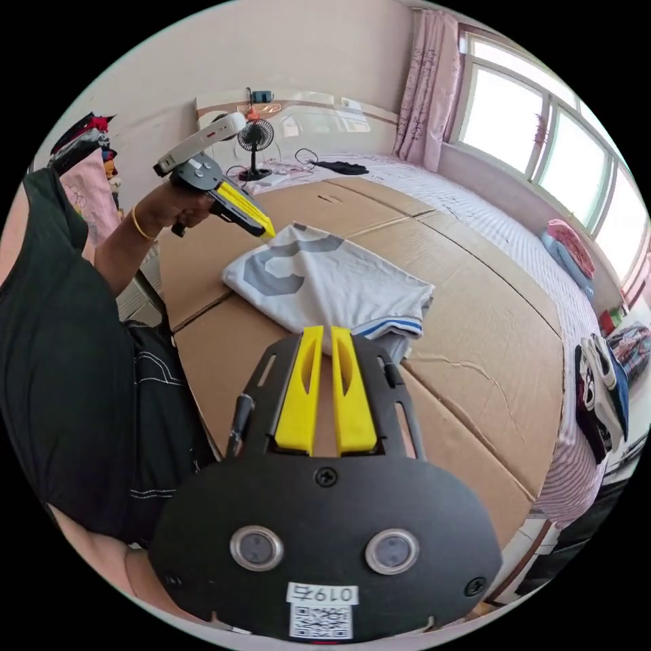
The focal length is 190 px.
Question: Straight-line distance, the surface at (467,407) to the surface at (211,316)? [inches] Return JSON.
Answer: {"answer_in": 22.3}

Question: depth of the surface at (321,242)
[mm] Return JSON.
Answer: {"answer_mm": 466}

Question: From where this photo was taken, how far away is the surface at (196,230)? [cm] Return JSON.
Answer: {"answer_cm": 61.7}

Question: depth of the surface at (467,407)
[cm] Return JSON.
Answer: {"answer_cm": 28.7}

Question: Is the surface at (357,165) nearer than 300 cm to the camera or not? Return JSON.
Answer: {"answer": true}

